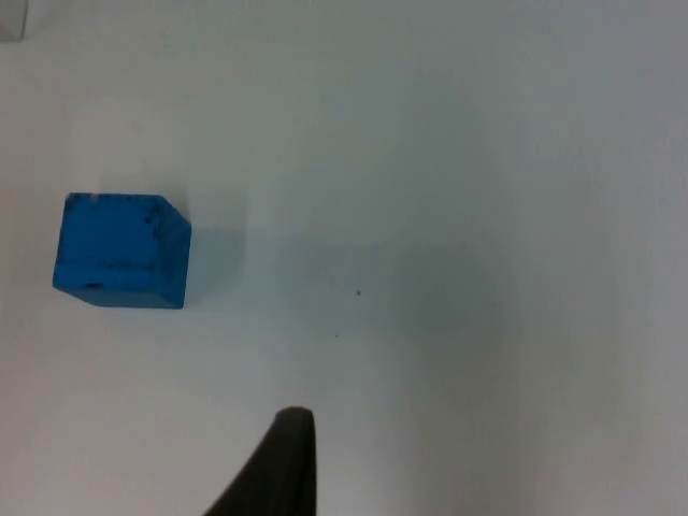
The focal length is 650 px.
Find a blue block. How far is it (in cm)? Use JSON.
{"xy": [119, 251], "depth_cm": 32.4}
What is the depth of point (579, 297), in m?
0.355
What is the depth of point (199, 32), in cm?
41.1
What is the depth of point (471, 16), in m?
0.402
